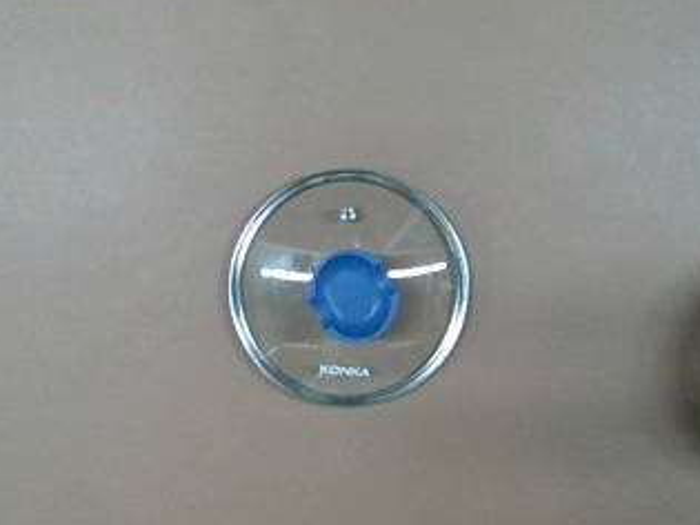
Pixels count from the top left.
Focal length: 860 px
Q1. Can you tell if the surface at (45, 192) is more than 100 cm away from the camera? (Y/N)
A1. N

Q2. Where along the depth axis is the lid at pixel (347, 288), counting from the camera in cm? Tell me briefly.
A2. 56.9 cm or so.

Q3. How far does the camera sit from the surface at (405, 121) in cm? Tell me briefly.
A3. Roughly 62.9 cm.

Q4. Using depth, how far is the surface at (423, 308) from the lid at pixel (347, 288) in cm? Tell me briefly.
A4. About 8.6 cm, straight-line.

Q5. Find the depth of the surface at (423, 308). [cm] Answer in a sentence.
A5. It's 63.3 cm away.

